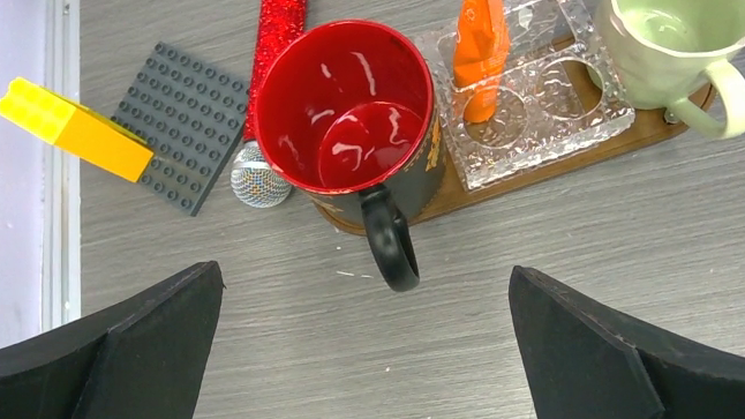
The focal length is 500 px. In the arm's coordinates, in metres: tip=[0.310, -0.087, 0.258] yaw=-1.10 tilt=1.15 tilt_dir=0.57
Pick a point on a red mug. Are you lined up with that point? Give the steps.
Red mug: pixel (350, 142)
Going straight down, the gripper lands at: (431, 319)
Offset right in the picture: about -0.055 m
Offset up in the picture: about 0.131 m
Picture right, in the arm's axes = (cos(yaw), sin(yaw)) = (cos(-1.10), sin(-1.10)) = (0.454, -0.891)
Picture up, in the arm's axes = (-sin(yaw), cos(yaw)) = (0.891, 0.454)
Move = offset right * picture right + offset up * picture up = -0.055 * (0.454, -0.891) + 0.131 * (0.891, 0.454) = (0.092, 0.108) m
New position = tip + move = (0.310, -0.087) + (0.092, 0.108) = (0.402, 0.021) m
Length of the move = sqrt(0.092^2 + 0.108^2) = 0.142 m
Lined up (within 0.02 m)? 0.142 >= 0.02, so no
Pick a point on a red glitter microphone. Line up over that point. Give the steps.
Red glitter microphone: pixel (262, 188)
Going straight down, the gripper lands at: (431, 319)
Offset right in the picture: about -0.125 m
Offset up in the picture: about 0.098 m
Picture right, in the arm's axes = (cos(yaw), sin(yaw)) = (cos(-1.10), sin(-1.10)) = (0.454, -0.891)
Picture up, in the arm's axes = (-sin(yaw), cos(yaw)) = (0.891, 0.454)
Move = offset right * picture right + offset up * picture up = -0.125 * (0.454, -0.891) + 0.098 * (0.891, 0.454) = (0.031, 0.156) m
New position = tip + move = (0.310, -0.087) + (0.031, 0.156) = (0.341, 0.069) m
Length of the move = sqrt(0.031^2 + 0.156^2) = 0.159 m
Lined up before the move (within 0.02 m)? 0.159 >= 0.02, so no
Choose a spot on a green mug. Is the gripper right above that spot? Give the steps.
Green mug: pixel (690, 4)
Going straight down, the gripper lands at: (431, 319)
Offset right in the picture: about 0.186 m
Offset up in the picture: about 0.202 m
Picture right, in the arm's axes = (cos(yaw), sin(yaw)) = (cos(-1.10), sin(-1.10)) = (0.454, -0.891)
Picture up, in the arm's axes = (-sin(yaw), cos(yaw)) = (0.891, 0.454)
Move = offset right * picture right + offset up * picture up = 0.186 * (0.454, -0.891) + 0.202 * (0.891, 0.454) = (0.264, -0.074) m
New position = tip + move = (0.310, -0.087) + (0.264, -0.074) = (0.574, -0.161) m
Length of the move = sqrt(0.264^2 + (-0.074)^2) = 0.274 m
Lined up (within 0.02 m)? 0.274 >= 0.02, so no
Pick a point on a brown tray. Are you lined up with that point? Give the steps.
Brown tray: pixel (648, 131)
Going straight down, the gripper lands at: (431, 319)
Offset right in the picture: about 0.159 m
Offset up in the picture: about 0.125 m
Picture right, in the arm's axes = (cos(yaw), sin(yaw)) = (cos(-1.10), sin(-1.10)) = (0.454, -0.891)
Picture up, in the arm's axes = (-sin(yaw), cos(yaw)) = (0.891, 0.454)
Move = offset right * picture right + offset up * picture up = 0.159 * (0.454, -0.891) + 0.125 * (0.891, 0.454) = (0.184, -0.085) m
New position = tip + move = (0.310, -0.087) + (0.184, -0.085) = (0.494, -0.172) m
Length of the move = sqrt(0.184^2 + (-0.085)^2) = 0.203 m
Lined up (within 0.02 m)? 0.203 >= 0.02, so no
